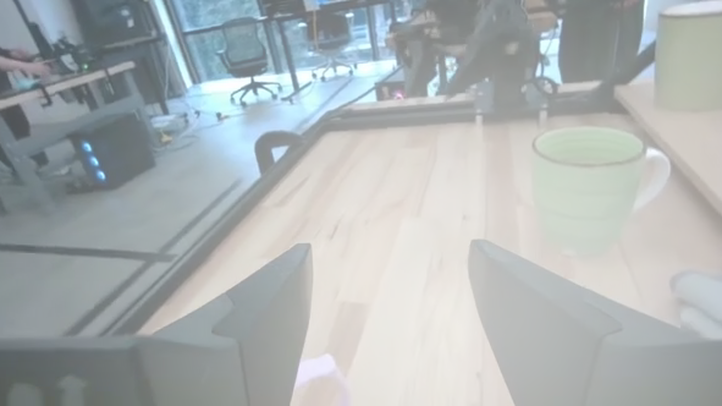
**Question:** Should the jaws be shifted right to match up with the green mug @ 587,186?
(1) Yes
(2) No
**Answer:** 1

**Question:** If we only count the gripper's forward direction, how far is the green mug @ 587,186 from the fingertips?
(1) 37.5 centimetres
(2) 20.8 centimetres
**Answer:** 2

